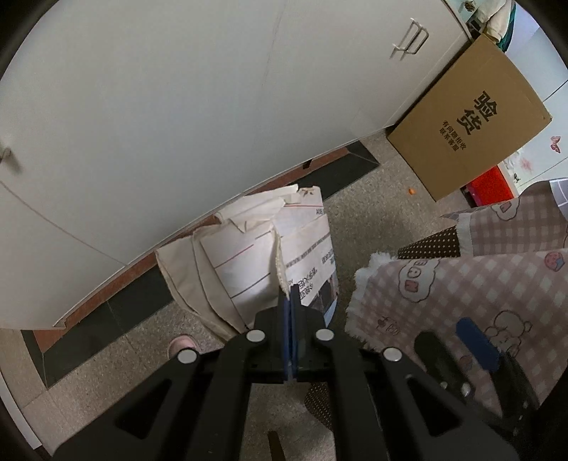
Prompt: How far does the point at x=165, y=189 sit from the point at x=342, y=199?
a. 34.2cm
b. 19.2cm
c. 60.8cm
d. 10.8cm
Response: c. 60.8cm

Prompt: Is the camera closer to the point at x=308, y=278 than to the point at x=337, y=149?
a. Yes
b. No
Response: a. Yes

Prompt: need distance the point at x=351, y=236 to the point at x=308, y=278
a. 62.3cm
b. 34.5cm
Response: a. 62.3cm

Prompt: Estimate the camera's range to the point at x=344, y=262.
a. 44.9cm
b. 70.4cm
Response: b. 70.4cm

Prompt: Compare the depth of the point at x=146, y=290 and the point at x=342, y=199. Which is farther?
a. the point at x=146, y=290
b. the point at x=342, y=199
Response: b. the point at x=342, y=199

